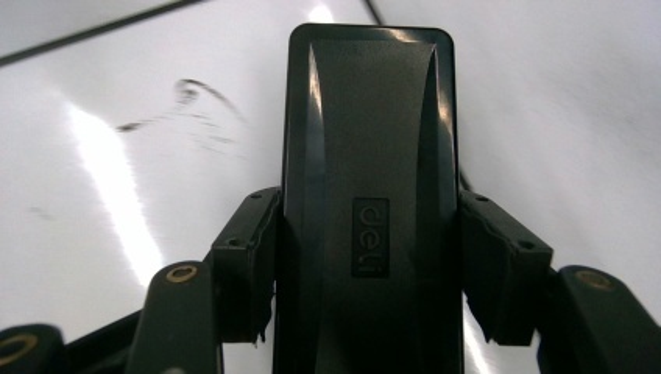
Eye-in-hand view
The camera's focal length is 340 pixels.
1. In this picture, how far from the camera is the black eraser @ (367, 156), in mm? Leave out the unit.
82
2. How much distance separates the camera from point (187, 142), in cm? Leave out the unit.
11.8
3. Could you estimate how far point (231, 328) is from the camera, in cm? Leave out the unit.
6.6
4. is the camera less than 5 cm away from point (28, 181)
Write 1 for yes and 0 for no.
0
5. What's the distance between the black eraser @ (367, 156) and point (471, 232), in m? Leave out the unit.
0.030
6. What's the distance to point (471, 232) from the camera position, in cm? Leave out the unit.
7.6
